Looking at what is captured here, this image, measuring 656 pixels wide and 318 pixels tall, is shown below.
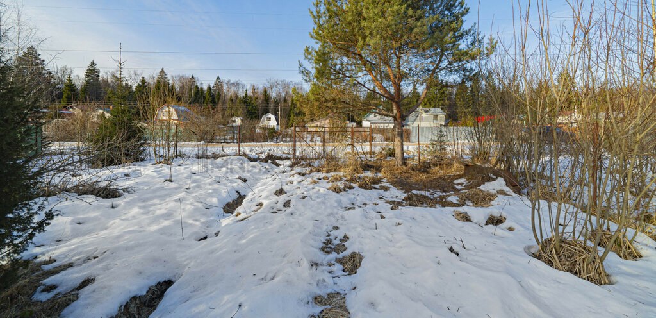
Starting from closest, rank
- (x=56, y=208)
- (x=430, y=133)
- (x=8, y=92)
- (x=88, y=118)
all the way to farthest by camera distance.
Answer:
(x=8, y=92) < (x=56, y=208) < (x=88, y=118) < (x=430, y=133)

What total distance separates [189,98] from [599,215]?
5301 centimetres

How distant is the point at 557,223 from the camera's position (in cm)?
260

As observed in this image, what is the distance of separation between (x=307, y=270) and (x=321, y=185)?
3.74m

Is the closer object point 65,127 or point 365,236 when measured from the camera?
point 365,236

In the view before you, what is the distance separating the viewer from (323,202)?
5215mm

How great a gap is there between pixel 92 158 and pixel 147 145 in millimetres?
5956

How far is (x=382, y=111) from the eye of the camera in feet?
29.5

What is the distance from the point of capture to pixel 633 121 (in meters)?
2.14

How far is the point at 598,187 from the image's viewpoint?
10.1ft

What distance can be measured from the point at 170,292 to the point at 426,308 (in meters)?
2.48

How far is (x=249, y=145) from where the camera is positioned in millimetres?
17422

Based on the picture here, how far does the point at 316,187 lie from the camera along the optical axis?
6.28 meters

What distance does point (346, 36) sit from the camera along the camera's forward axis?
767 cm

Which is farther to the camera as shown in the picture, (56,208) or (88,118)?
(88,118)

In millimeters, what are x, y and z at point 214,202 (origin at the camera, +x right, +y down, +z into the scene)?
(-2497, 969, 5637)

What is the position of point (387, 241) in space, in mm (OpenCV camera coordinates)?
(798, 1108, 3436)

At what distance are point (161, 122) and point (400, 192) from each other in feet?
27.9

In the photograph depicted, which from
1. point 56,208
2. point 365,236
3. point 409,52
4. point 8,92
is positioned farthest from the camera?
point 409,52

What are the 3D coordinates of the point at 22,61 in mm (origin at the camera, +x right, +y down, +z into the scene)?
(-4878, -1551, 4078)

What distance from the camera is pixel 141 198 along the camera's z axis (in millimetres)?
5426

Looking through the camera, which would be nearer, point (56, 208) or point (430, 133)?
point (56, 208)

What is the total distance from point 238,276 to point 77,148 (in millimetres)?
3314
